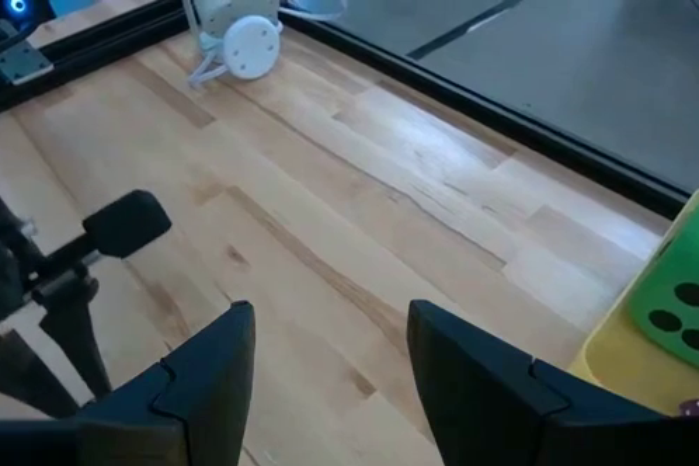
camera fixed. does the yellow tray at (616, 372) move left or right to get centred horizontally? left
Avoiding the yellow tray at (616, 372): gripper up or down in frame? up
